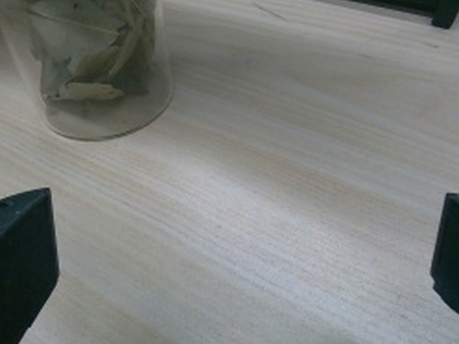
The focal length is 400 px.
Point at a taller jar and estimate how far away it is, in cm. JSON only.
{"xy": [74, 4], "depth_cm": 13.6}
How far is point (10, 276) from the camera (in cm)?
6.8
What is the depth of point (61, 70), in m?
0.154
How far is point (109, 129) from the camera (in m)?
0.172
